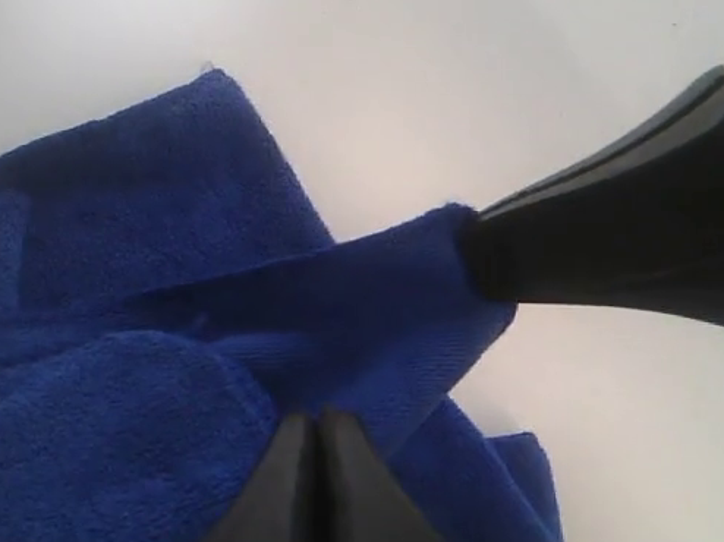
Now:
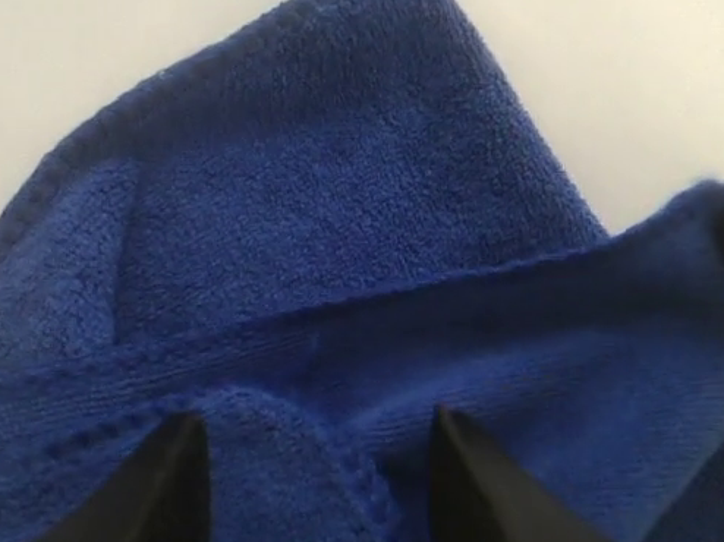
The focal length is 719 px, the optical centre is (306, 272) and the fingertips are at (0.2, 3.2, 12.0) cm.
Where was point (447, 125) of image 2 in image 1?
[256, 198]
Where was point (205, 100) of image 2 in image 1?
[84, 157]
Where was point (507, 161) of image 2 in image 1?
[296, 225]
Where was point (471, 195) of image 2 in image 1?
[273, 246]
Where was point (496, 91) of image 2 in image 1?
[288, 179]
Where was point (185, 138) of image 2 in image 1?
[65, 184]
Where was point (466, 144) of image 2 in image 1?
[269, 211]
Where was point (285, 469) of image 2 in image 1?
[191, 379]
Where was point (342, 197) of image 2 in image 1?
[183, 240]
